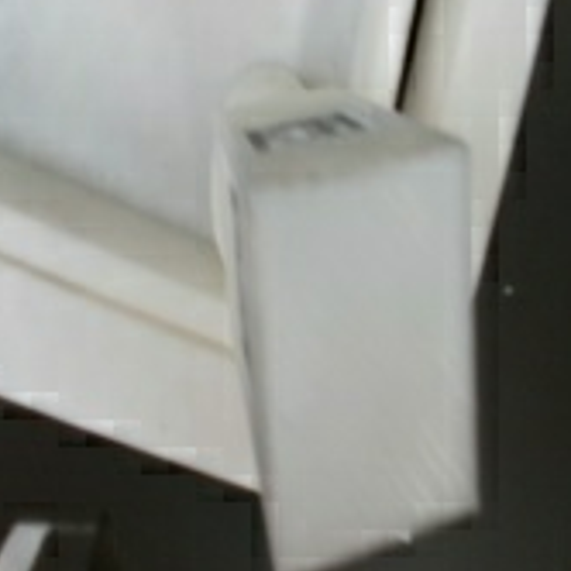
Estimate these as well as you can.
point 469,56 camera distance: 13.8cm
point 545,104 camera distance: 17.1cm
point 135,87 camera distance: 15.7cm
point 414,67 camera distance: 14.2cm
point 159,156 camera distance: 16.1cm
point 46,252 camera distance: 13.3cm
